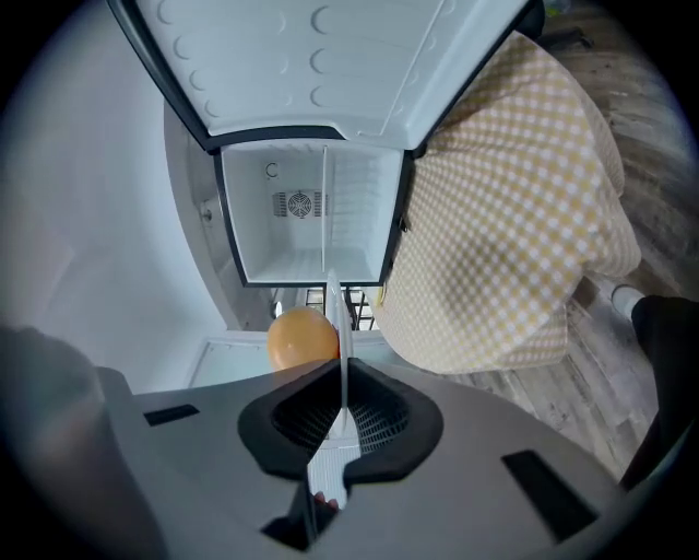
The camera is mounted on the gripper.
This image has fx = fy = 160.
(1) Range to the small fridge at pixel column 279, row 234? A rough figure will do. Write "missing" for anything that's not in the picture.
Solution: 607 millimetres
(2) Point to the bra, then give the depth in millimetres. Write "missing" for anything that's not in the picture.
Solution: missing
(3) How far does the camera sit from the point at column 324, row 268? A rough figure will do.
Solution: 543 millimetres
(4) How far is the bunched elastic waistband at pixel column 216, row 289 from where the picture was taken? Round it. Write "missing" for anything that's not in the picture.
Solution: missing
